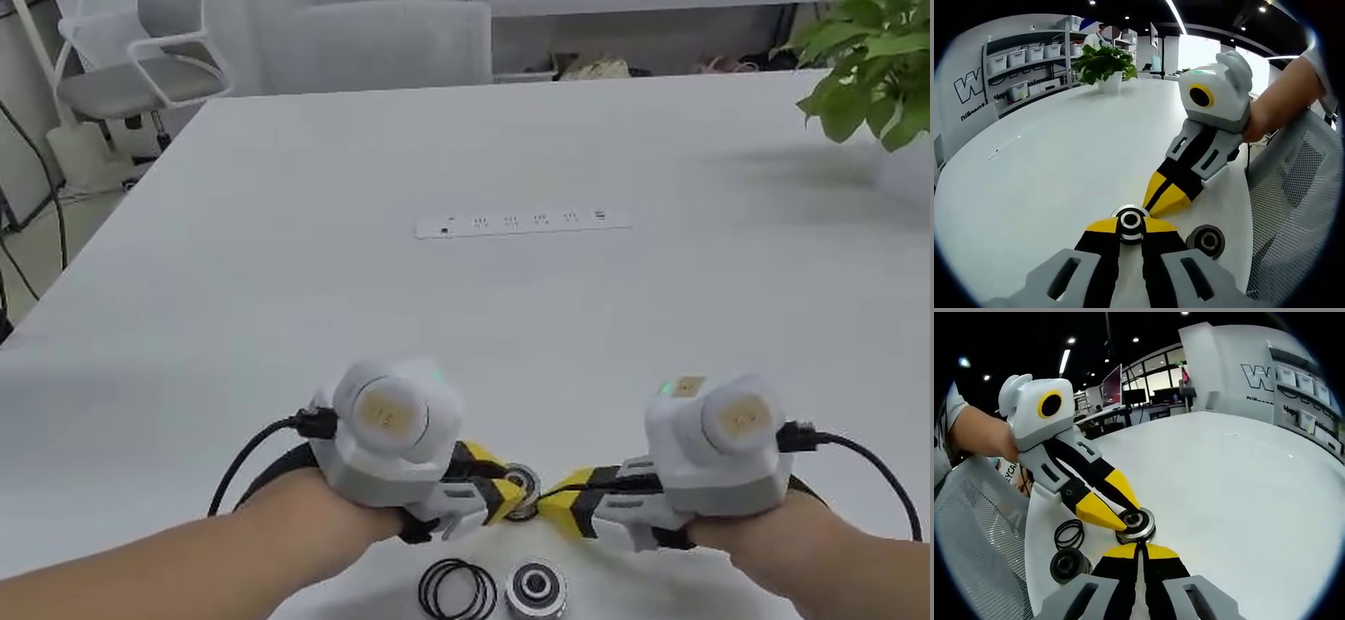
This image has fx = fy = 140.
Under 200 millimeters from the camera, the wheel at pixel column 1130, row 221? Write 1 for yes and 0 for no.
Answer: 1
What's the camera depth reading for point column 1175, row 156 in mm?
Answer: The camera is 158 millimeters from point column 1175, row 156.
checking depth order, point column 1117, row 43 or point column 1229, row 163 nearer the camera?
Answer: Point column 1229, row 163 is nearer the lens.
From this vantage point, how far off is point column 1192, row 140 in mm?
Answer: The depth is 154 millimeters.
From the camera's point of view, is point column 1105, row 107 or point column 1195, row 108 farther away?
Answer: Point column 1105, row 107 is deeper.
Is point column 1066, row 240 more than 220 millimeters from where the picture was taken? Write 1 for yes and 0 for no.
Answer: 0
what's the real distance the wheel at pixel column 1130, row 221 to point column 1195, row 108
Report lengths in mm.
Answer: I get 140 millimeters.
